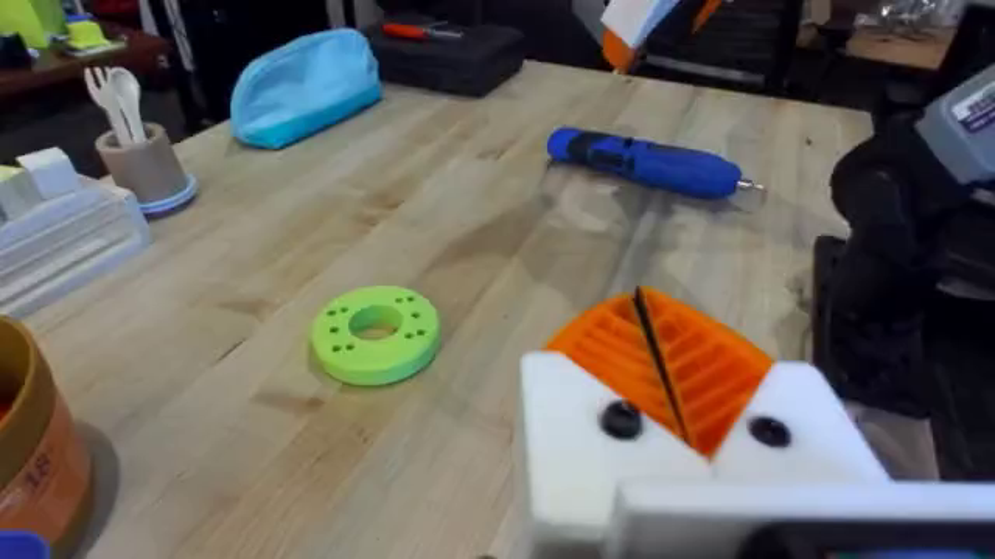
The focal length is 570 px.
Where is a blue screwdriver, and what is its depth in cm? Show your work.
Pixel: (686, 171)
Edge pixels: (547, 144), (762, 187)
Apparent size = √((762 − 547)² + (187 − 144)²) = 219 px
True size ≈ 23.2 cm
Distance from the camera = focal length × true size / apparent size = 570 × 23.2 / 219 = 60.4 cm
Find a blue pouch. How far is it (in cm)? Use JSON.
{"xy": [308, 84], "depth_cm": 68.3}
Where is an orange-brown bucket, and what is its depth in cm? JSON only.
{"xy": [47, 488], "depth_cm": 25.5}
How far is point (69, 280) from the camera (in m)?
0.45
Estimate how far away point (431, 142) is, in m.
0.69
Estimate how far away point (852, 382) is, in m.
0.38
